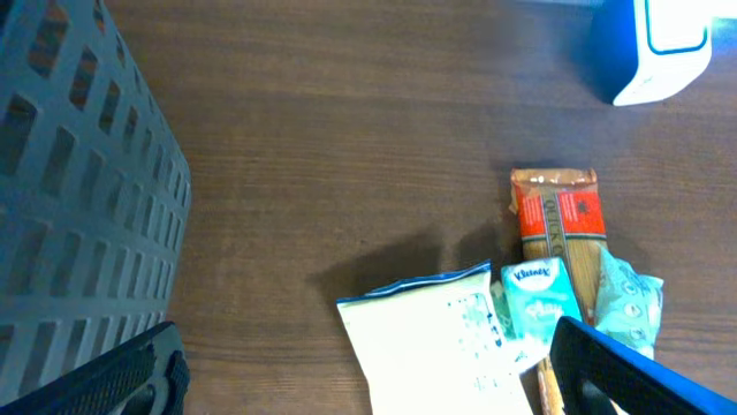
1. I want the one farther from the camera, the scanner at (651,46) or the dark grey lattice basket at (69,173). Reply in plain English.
From the camera's viewpoint, the farther of the scanner at (651,46) and the dark grey lattice basket at (69,173) is the scanner.
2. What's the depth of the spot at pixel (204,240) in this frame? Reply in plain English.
From the lens, the spot at pixel (204,240) is about 35.3 cm away.
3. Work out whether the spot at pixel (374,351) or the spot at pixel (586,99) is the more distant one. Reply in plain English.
Of the spot at pixel (374,351) and the spot at pixel (586,99), the one with the larger depth is the spot at pixel (586,99).
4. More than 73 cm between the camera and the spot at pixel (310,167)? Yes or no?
No.
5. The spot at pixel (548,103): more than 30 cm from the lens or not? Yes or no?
Yes.
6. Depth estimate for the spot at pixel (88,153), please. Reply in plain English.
The camera depth at the spot at pixel (88,153) is 17.6 cm.
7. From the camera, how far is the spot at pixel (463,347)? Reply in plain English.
Along the camera's viewing axis, the spot at pixel (463,347) is 31.0 cm out.
